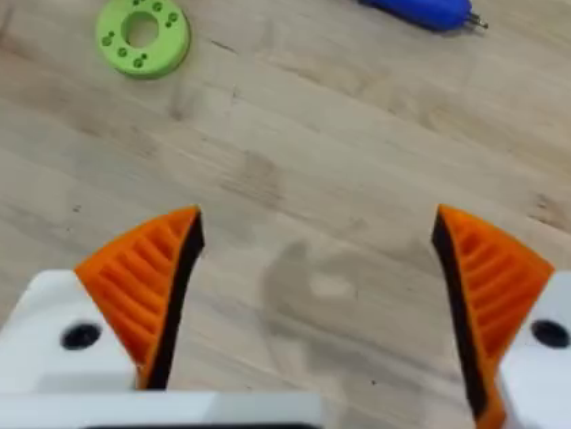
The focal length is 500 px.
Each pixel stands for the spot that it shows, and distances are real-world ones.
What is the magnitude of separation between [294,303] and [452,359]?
0.546ft

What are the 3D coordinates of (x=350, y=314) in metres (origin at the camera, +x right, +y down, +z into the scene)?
(0.065, 0.100, 0.498)

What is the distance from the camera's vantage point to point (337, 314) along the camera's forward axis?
19.62 inches

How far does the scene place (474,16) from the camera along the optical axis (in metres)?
0.51

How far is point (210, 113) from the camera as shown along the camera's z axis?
1.693ft

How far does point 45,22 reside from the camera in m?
0.53

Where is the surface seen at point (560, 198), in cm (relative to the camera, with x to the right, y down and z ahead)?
(28.5, -1.6, 50.3)

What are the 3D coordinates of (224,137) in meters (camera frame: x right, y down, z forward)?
(-0.063, -0.079, 0.514)

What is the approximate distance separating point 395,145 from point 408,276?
5.30 inches

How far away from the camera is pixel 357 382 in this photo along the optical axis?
493mm

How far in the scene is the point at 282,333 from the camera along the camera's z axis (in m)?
0.50

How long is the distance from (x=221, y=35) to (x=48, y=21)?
18.3cm

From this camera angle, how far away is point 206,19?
1.719 feet

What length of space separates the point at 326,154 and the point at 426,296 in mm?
177

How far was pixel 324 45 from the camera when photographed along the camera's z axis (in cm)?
52.0

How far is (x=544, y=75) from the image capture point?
51.3cm

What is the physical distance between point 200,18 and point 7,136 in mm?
233

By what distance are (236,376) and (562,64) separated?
469mm
